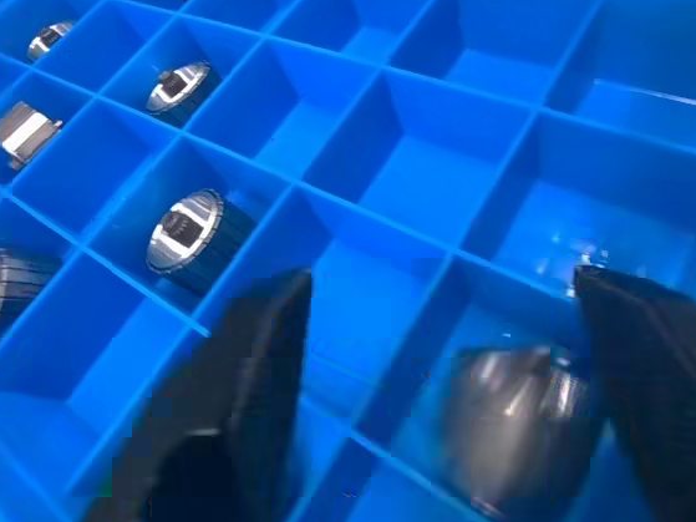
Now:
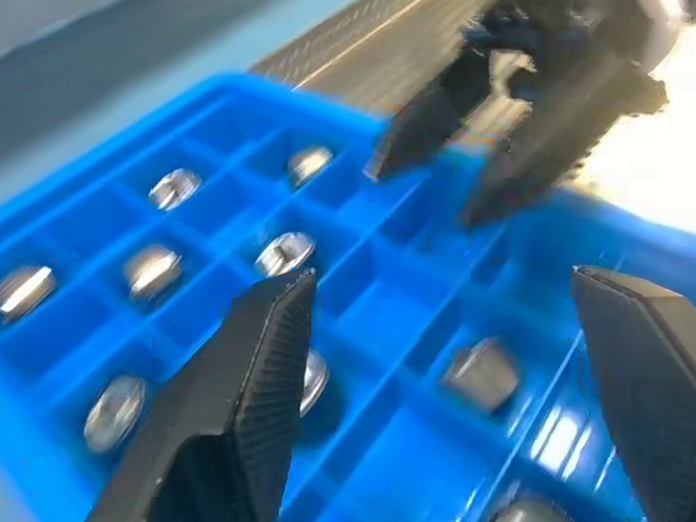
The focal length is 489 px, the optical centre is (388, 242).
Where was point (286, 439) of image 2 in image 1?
on the gripper
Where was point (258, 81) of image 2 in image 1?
out of view
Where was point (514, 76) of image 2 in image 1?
out of view
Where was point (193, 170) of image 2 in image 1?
[73, 14]
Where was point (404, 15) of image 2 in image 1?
out of view
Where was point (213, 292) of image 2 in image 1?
[96, 141]
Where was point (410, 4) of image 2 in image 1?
out of view
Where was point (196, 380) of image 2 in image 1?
on the gripper
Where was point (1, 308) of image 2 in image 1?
out of view
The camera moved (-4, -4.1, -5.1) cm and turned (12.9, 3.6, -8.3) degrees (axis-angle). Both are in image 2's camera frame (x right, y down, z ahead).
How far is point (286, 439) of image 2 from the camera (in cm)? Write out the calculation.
Match in image 1: it moves with the camera, so can't triangulate
Depth by eye: about 7.9 cm
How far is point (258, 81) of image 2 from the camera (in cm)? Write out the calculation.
Match in image 1: out of view, so can't triangulate
Depth by eye: about 34.3 cm
